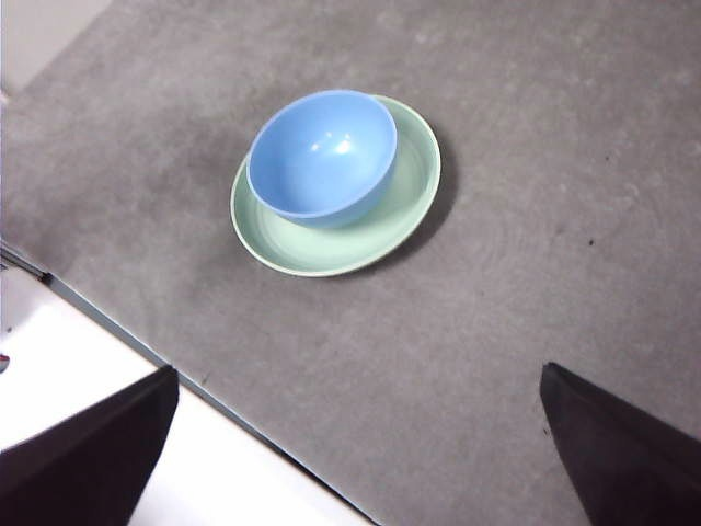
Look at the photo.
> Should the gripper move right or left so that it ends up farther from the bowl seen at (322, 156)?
Right
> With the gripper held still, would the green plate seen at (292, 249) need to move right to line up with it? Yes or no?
Yes
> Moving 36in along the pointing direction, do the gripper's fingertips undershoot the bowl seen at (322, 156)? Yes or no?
No
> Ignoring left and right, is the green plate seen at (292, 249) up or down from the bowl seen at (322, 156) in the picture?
Down
